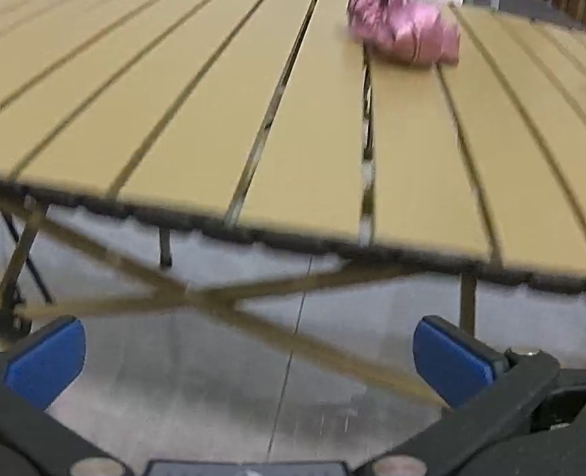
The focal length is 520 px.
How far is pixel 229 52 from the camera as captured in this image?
388mm

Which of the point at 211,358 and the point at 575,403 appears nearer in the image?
the point at 575,403

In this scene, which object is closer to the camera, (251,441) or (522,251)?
(522,251)

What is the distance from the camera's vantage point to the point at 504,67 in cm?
42.6

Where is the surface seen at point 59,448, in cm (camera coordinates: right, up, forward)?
(-3.3, -3.1, 6.5)

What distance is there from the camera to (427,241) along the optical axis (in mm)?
219

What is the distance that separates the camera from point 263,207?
9.03 inches

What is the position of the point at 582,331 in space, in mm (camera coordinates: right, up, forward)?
(536, -181, 837)

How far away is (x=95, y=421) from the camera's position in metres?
0.642

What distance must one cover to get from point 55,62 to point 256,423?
1.712 feet

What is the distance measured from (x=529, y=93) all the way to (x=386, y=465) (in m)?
0.390

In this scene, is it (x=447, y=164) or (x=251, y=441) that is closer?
(x=447, y=164)

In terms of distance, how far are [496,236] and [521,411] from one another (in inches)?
6.27

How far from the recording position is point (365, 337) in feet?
2.663

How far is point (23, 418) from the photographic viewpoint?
7.0 cm

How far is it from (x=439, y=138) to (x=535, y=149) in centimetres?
6.7

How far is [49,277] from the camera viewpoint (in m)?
0.845

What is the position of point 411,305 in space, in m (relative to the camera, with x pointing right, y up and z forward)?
(0.206, -0.118, 0.874)

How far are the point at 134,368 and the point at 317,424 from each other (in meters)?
0.277

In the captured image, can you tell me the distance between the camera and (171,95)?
0.317 metres

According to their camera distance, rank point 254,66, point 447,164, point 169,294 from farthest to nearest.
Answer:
point 254,66 → point 169,294 → point 447,164

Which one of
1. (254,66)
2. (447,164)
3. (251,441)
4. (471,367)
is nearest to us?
(471,367)

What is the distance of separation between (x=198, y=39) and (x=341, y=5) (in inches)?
8.39
